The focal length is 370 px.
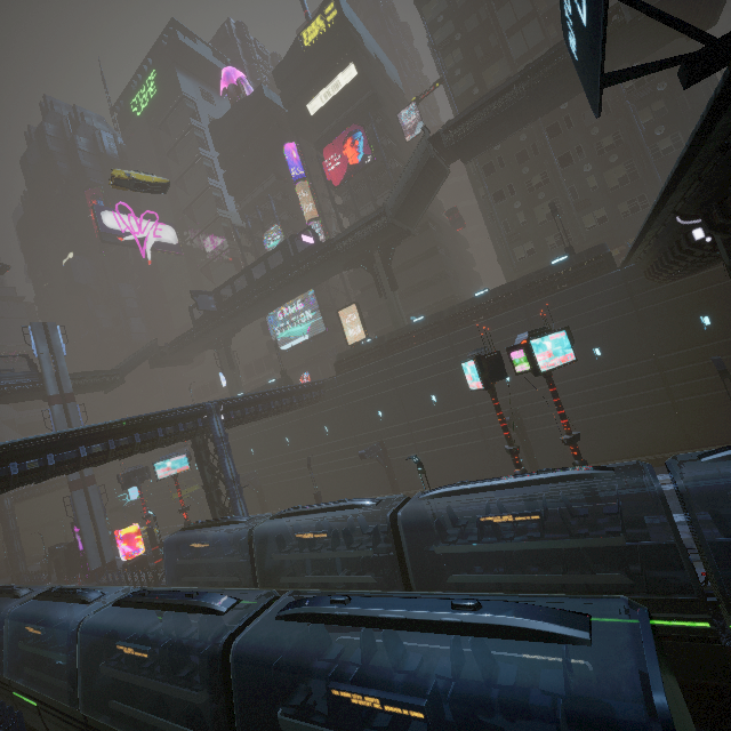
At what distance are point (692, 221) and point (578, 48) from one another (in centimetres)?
925

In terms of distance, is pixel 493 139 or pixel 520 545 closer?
pixel 520 545

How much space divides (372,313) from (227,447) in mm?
26523

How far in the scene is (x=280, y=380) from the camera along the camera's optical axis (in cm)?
4094

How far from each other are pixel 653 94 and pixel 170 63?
256ft

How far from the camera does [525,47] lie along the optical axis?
33.5 meters

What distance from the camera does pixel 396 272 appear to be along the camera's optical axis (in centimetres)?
4438

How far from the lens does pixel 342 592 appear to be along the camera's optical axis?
14.5m

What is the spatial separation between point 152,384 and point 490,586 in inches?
3232

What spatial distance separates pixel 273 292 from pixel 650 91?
37.4 metres

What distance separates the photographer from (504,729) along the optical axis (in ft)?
18.3

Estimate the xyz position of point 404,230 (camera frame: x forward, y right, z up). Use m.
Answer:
(34.06, 3.67, 12.61)

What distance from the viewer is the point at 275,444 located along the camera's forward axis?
41.1 meters

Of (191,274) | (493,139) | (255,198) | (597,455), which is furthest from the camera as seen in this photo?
(191,274)

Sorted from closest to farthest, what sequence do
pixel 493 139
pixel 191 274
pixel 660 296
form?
pixel 660 296 → pixel 493 139 → pixel 191 274

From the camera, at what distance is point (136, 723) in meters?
11.7

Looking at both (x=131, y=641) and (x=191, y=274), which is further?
(x=191, y=274)

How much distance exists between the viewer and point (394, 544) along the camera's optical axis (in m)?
13.3

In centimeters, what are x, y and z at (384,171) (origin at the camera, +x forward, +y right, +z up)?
(4409, 227, 2336)

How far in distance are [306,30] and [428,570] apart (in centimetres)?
6067

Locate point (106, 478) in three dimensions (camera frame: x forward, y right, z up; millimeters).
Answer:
(62656, -44349, -19286)

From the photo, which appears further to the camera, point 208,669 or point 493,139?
point 493,139

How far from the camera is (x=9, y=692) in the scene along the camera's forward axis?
53.5 ft
